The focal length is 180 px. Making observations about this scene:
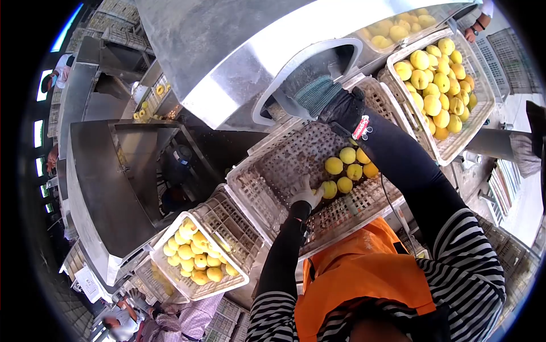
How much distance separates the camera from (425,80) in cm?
37.9

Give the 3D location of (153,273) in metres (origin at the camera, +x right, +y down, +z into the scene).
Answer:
(-1.030, 0.732, 0.872)

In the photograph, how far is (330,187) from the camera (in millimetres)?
670

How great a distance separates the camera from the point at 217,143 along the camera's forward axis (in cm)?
152.6

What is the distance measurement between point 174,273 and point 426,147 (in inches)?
51.27

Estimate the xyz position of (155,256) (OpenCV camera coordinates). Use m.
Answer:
(-0.725, 0.434, 0.673)

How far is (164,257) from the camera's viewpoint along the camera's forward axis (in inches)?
28.41

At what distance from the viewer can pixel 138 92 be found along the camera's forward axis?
858 millimetres

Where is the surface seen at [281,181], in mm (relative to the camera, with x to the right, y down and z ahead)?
(-31, 21, 740)

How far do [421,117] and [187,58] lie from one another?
0.531m

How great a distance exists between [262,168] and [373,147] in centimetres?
56.3

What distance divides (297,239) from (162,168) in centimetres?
109.5

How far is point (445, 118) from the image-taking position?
39.2cm

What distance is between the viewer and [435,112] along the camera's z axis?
1.280 ft

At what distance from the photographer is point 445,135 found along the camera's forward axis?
438 mm

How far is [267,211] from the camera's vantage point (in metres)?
0.601
